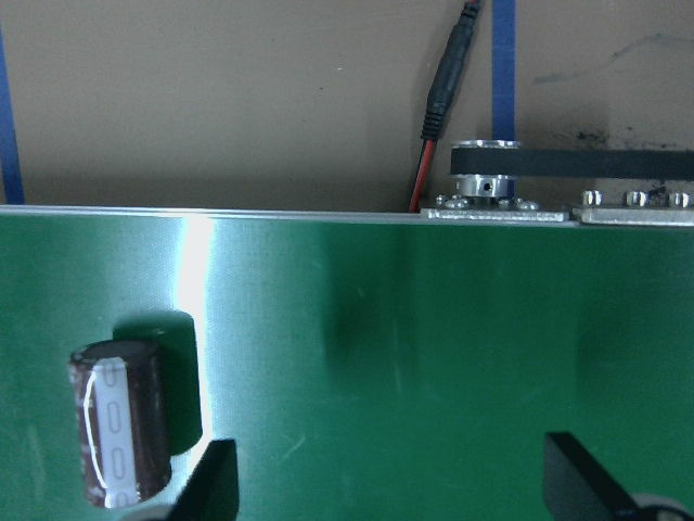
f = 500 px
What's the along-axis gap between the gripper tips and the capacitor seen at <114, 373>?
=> 1.6 centimeters.
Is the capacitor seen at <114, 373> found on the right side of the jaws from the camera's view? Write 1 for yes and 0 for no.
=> 0
